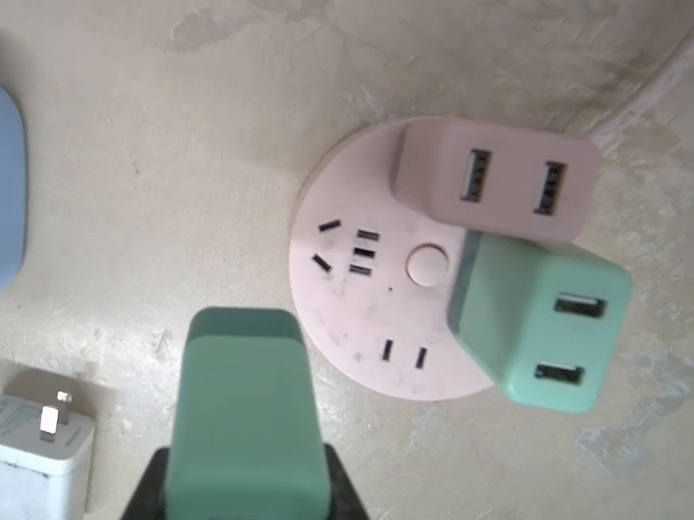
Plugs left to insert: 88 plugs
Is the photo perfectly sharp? No, the photo looks a little soft and blurry.
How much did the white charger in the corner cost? The photo can't tell me its price.
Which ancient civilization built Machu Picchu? The Inca
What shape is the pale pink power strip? The pale pink power strip is round, like a disc.
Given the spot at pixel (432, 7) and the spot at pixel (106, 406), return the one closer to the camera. spot at pixel (432, 7)
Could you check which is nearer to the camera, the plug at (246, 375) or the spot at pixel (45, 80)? plug at (246, 375)
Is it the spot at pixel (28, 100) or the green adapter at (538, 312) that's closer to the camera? green adapter at (538, 312)
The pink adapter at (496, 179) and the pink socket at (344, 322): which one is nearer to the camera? pink adapter
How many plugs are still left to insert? 88 plugs
